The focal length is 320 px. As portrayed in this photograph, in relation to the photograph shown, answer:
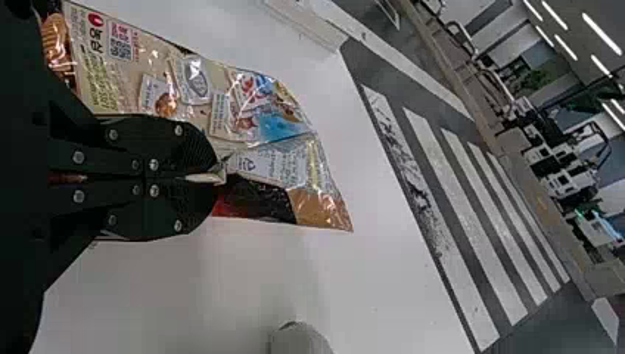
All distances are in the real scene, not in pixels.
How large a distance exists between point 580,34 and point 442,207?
27.787ft

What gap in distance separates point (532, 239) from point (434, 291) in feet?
16.356

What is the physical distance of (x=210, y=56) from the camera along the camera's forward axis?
40.9 cm

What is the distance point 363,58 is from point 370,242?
327.8 centimetres

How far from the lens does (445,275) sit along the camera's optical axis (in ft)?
7.212

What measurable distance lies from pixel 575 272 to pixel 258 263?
650.9 centimetres

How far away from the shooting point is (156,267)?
0.237 metres

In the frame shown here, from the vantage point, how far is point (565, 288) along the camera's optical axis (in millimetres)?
4331

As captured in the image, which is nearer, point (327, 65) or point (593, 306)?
point (327, 65)

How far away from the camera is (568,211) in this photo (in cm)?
745.7

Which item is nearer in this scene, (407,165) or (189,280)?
(189,280)

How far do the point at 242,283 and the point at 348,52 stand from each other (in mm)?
3202

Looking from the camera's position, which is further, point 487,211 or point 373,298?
point 487,211

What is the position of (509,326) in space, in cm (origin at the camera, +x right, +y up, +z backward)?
(148.8, -117.4, -246.4)

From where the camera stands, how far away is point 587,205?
754.2cm

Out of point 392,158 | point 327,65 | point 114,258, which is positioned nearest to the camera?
point 114,258

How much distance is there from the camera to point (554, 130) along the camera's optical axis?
27.431ft

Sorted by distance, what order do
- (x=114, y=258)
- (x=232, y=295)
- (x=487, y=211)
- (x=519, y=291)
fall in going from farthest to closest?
(x=487, y=211) → (x=519, y=291) → (x=232, y=295) → (x=114, y=258)

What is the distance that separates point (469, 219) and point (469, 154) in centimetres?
166.4

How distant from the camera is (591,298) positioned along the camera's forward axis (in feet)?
15.840

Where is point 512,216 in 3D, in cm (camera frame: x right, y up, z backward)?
(268.3, -55.8, -438.6)

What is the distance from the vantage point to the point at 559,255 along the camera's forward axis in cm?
515.2

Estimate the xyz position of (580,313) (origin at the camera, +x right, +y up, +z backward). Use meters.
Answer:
(3.463, -1.820, -4.191)
